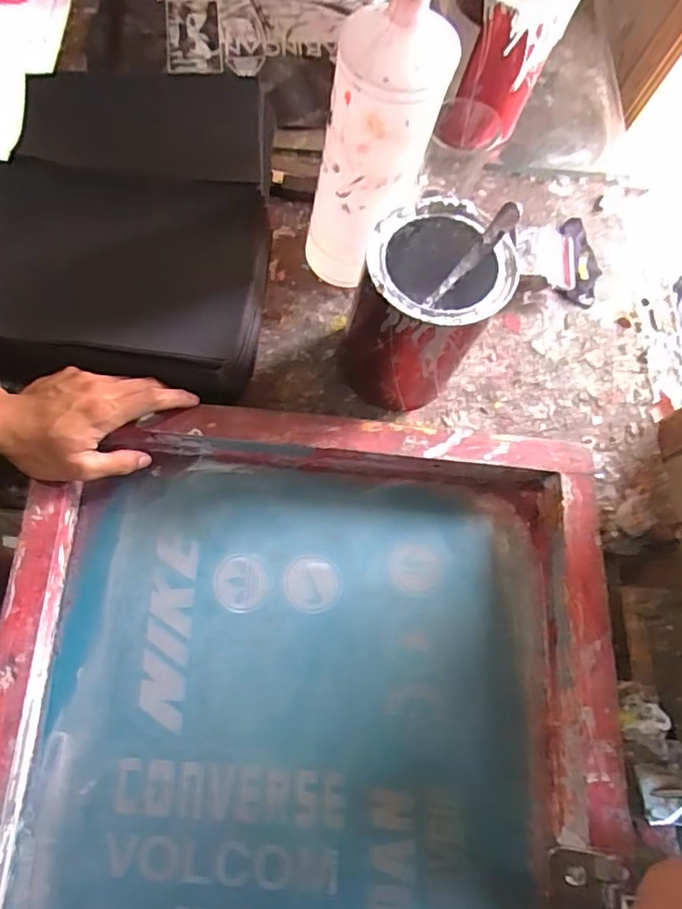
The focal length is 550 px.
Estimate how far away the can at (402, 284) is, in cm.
47.0
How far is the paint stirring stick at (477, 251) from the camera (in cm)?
43.5
